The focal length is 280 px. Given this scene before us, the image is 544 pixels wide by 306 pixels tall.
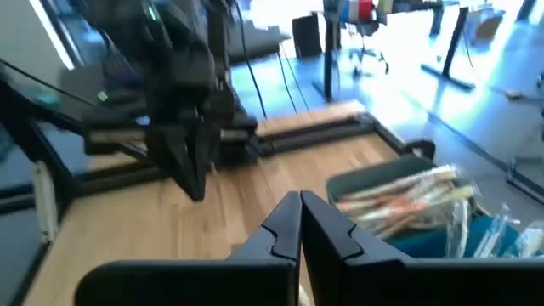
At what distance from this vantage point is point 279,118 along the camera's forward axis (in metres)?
0.796

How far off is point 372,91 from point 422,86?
0.525 meters

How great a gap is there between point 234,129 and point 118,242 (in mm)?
323

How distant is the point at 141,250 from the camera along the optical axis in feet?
1.544

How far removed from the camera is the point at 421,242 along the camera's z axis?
381 millimetres

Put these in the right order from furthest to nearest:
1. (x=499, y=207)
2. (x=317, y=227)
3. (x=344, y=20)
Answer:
(x=344, y=20), (x=499, y=207), (x=317, y=227)

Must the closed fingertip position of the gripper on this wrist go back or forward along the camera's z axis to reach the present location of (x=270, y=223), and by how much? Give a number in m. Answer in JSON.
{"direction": "back", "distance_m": 0.034}

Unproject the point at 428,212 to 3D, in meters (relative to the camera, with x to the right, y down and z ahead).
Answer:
(0.236, 0.094, 0.427)

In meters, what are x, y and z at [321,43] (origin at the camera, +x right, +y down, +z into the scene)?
(0.550, -1.352, 3.406)

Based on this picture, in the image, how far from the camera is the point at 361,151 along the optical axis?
646mm

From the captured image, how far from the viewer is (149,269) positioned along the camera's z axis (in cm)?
3.4

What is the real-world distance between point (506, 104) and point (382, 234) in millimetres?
2771

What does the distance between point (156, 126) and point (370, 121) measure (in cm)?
57.4

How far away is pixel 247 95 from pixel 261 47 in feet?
6.540

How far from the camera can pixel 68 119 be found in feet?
1.645

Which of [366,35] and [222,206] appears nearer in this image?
[222,206]

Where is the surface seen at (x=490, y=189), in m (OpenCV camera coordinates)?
(1.279, 0.224, 1.629)

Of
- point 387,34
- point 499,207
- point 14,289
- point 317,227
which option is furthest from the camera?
point 387,34

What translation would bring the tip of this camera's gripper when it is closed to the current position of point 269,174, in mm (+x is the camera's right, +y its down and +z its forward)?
(-27, 30, 498)

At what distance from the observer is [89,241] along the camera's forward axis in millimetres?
492

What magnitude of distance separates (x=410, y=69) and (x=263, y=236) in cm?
363.4

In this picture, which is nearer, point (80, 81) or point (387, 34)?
point (80, 81)

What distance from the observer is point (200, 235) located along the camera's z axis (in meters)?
0.487

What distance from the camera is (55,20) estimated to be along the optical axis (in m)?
2.763

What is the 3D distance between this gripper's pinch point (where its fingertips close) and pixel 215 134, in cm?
21.3

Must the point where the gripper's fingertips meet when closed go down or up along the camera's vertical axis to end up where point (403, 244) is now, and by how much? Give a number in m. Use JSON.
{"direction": "down", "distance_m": 0.108}
